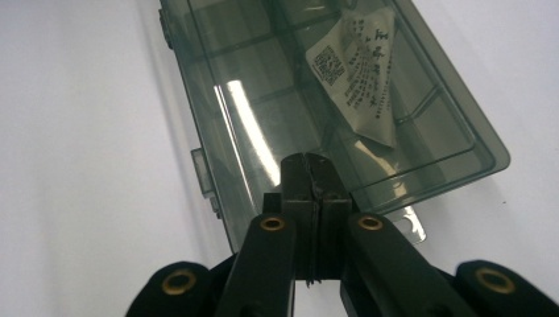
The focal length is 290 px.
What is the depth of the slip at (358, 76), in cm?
16.7
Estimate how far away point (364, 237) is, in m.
0.066
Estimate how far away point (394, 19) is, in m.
0.167
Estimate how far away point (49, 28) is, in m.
0.225
